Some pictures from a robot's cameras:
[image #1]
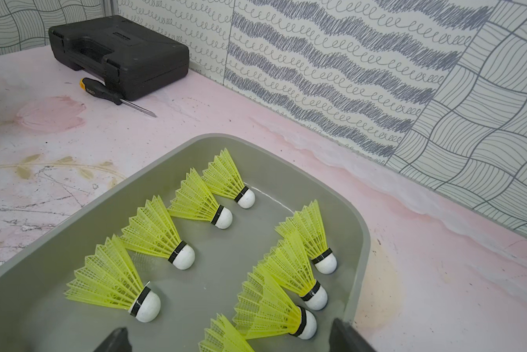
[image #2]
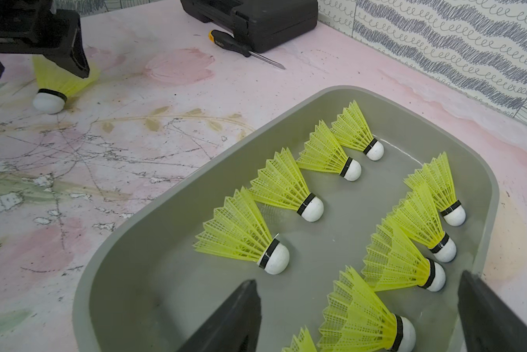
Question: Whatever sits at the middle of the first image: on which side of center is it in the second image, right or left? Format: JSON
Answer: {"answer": "right"}

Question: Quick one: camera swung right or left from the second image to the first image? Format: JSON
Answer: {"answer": "right"}

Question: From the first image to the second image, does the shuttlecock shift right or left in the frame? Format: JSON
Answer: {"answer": "right"}

